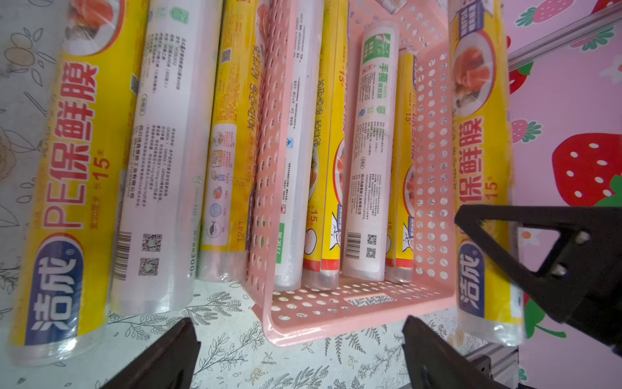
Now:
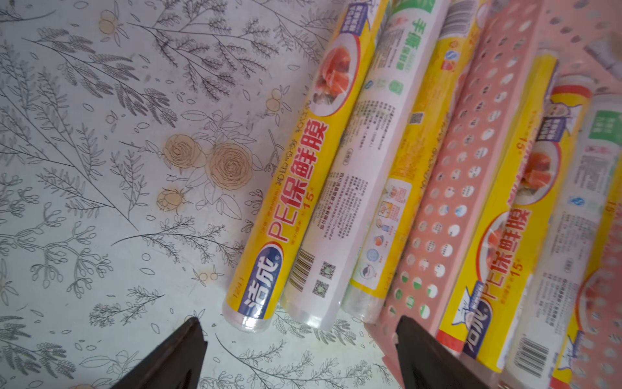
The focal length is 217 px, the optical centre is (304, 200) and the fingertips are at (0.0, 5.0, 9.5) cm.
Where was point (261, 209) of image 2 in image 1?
[33, 200]
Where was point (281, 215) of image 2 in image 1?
[58, 195]
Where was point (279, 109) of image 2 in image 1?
[34, 62]
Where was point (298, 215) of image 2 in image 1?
[87, 189]
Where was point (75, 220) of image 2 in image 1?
out of view
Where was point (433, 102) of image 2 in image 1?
[237, 36]
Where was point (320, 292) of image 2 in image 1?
[149, 270]
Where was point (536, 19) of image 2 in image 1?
out of view
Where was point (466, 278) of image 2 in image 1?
[331, 205]
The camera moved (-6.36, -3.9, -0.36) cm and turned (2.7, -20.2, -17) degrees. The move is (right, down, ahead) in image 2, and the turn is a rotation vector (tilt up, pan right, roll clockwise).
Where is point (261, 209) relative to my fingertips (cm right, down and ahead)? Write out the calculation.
Match in image 1: (33, 200)
Lens distortion: small
Corrected for the turn = (33, 200) rotated by (-2.7, 20.2, 17) degrees = (180, 160)
Shift in x = 180 - 261 = -81 px
Pixels from centre = 180 - 304 = -124 px
Depth = (focal length * move right - pixels from centre * move ahead) / shift = (217 * (-6.36) - (-124) * (-0.36)) / (-81) = (-1380.12 - 44.64) / (-81) = -1424.76 / (-81) = 17.6 cm
Right of the camera = (x - centre x) * depth / focal length = (261 - 304) * 17.6 / 217 = -3.5 cm
Down from the camera = (y - centre y) * depth / focal length = (209 - 200) * 17.6 / 217 = 0.7 cm
Offset = (right, down, depth) - fingertips = (-3.5, 0.7, 17.6) - (0.0, 5.0, 9.5) = (-3.5, -4.3, 8.1) cm
Between the fingers? no
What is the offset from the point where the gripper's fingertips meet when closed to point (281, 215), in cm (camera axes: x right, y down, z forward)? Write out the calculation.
Match in image 1: (58, 195)
Lens distortion: small
Corrected for the turn = (58, 195) rotated by (-2.7, 20.2, 17) degrees = (194, 161)
Shift in x = 194 - 281 = -87 px
Pixels from centre = 194 - 304 = -110 px
Depth = (focal length * move right - pixels from centre * move ahead) / shift = (217 * (-6.36) - (-110) * (-0.36)) / (-87) = (-1380.12 - 39.6) / (-87) = -1419.72 / (-87) = 16.3 cm
Right of the camera = (x - centre x) * depth / focal length = (281 - 304) * 16.3 / 217 = -1.7 cm
Down from the camera = (y - centre y) * depth / focal length = (215 - 200) * 16.3 / 217 = 1.1 cm
Offset = (right, down, depth) - fingertips = (-1.7, 1.1, 16.3) - (0.0, 5.0, 9.5) = (-1.7, -3.9, 6.8) cm
Between the fingers? no
